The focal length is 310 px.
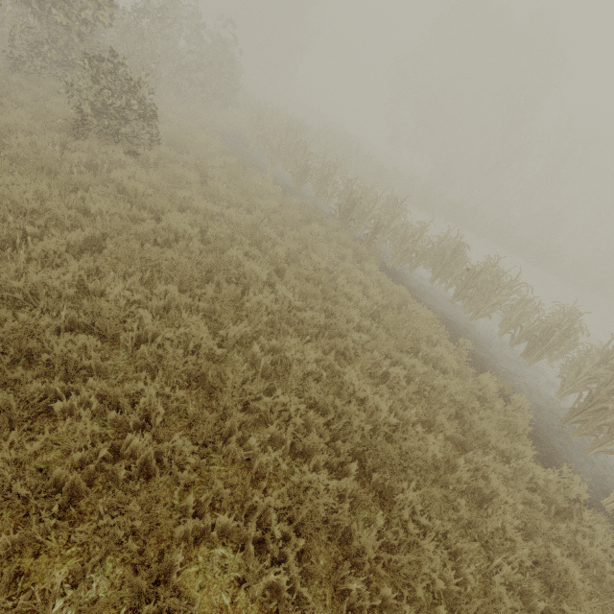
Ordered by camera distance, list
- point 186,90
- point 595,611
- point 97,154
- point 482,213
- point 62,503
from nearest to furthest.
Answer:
point 62,503 → point 595,611 → point 97,154 → point 186,90 → point 482,213

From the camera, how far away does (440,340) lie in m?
7.55

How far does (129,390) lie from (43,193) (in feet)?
14.4

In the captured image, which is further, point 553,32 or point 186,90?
point 553,32

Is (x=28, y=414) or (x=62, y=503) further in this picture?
(x=28, y=414)

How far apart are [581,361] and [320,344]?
8.67 meters

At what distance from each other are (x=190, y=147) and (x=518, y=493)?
13.0m

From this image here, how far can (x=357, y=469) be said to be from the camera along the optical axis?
4312 millimetres

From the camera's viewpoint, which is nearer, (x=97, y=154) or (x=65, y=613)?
(x=65, y=613)

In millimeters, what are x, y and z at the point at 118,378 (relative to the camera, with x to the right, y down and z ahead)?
(-2285, 866, 3721)

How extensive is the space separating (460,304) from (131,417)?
10839mm

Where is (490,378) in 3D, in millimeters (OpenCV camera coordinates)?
(4166, 1621, 6961)

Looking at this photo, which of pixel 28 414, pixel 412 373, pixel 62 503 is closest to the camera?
pixel 62 503

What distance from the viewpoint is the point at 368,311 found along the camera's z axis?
7.43 metres

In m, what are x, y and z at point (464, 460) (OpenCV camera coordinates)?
(2.58, 2.50, 5.02)

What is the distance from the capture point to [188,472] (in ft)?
11.1

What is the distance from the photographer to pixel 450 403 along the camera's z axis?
19.0 ft

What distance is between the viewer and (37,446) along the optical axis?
8.98 ft

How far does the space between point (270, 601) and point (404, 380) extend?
3775mm

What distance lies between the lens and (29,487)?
2854mm

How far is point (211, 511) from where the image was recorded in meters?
3.26

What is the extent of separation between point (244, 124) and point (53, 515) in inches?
879
